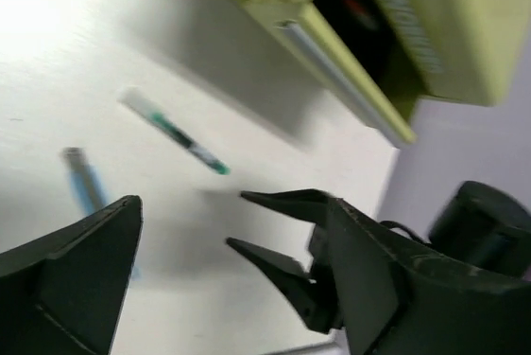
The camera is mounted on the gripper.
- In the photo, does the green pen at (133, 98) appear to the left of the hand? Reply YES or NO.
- YES.
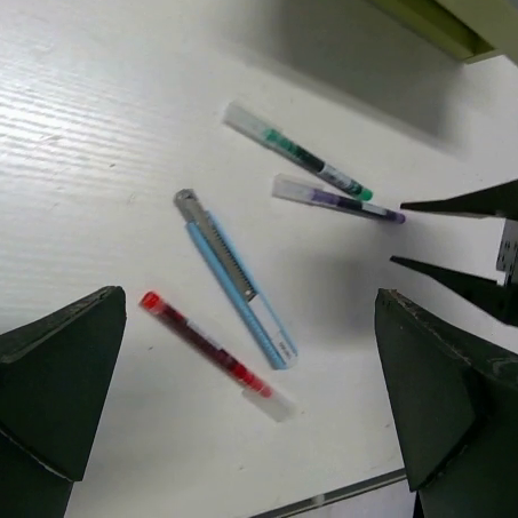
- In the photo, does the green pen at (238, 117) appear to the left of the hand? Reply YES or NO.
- YES.
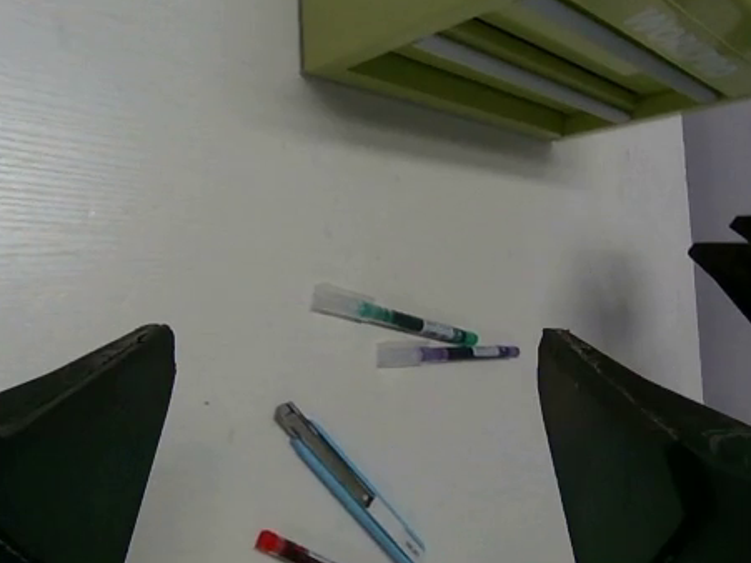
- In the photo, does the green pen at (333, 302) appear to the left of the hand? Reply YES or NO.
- YES.
